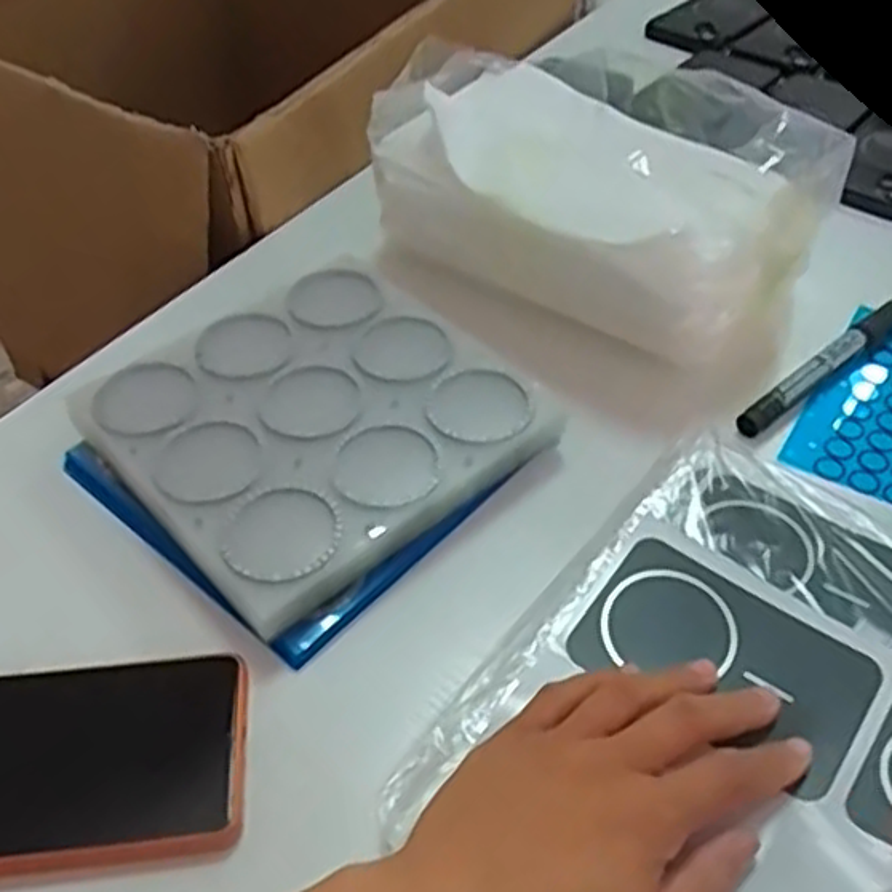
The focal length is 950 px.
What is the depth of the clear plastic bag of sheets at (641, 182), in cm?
53.0
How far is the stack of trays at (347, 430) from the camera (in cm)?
46.5
